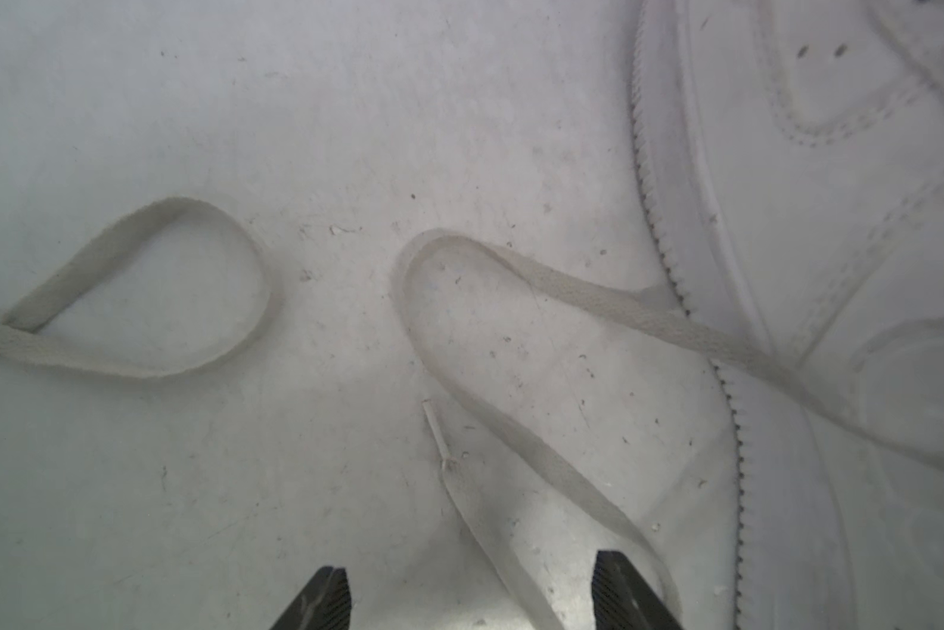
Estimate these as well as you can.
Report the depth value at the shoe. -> roughly 8.1 cm
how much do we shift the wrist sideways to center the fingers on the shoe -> 7.5 cm to the right
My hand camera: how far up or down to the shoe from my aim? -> 9.3 cm up
